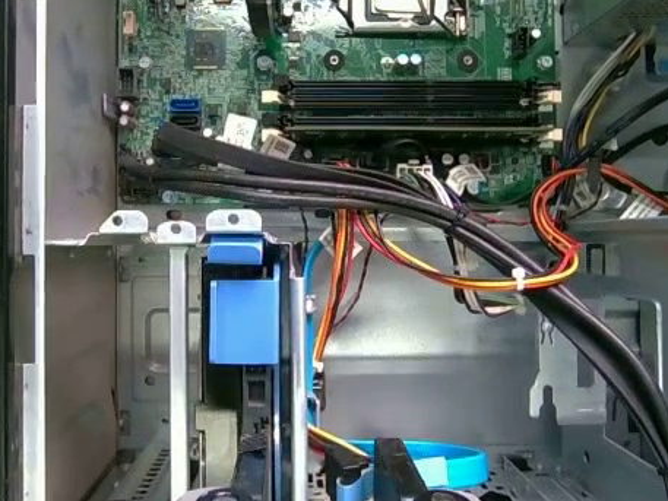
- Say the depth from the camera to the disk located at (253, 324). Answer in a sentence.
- The distance between the camera and the disk located at (253, 324) comes out to 0.178 metres.
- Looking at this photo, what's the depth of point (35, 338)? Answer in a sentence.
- Point (35, 338) lies at roughly 0.164 metres from the camera.
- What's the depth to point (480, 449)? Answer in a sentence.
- Seen from the camera, point (480, 449) lies at a depth of 0.344 metres.
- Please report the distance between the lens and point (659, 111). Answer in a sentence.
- Point (659, 111) appears at a camera distance of 0.344 metres.
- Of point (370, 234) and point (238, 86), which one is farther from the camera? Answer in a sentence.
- Between point (238, 86) and point (370, 234), the greater distance from the camera belongs to point (238, 86).
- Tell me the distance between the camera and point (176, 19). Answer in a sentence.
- The camera sees point (176, 19) at a depth of 0.313 metres.
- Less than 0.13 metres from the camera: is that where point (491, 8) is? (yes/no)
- No
